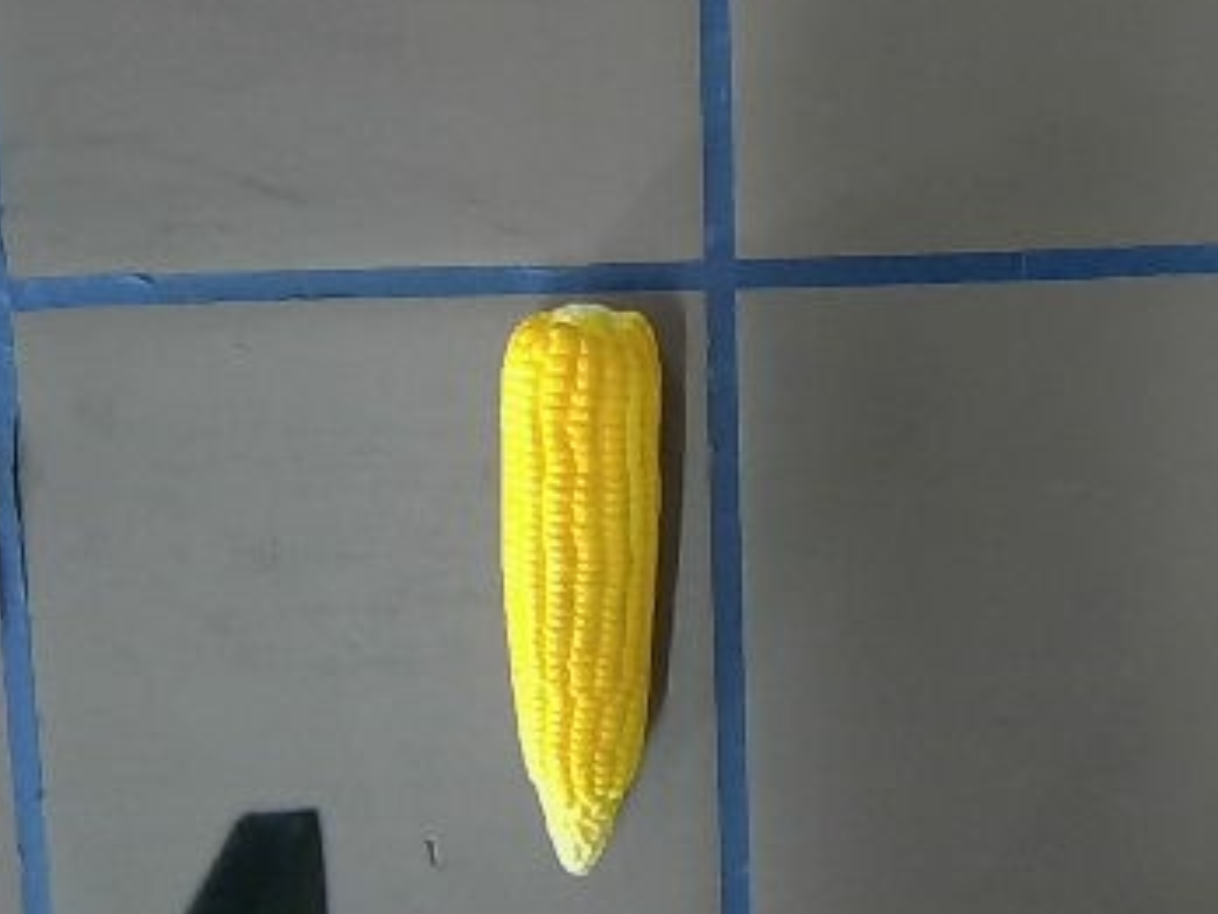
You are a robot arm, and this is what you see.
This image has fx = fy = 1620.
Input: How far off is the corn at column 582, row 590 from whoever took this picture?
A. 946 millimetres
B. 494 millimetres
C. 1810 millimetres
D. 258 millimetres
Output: B. 494 millimetres
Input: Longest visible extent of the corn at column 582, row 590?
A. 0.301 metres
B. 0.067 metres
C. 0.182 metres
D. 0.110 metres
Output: C. 0.182 metres
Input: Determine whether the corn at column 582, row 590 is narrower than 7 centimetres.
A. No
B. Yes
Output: B. Yes
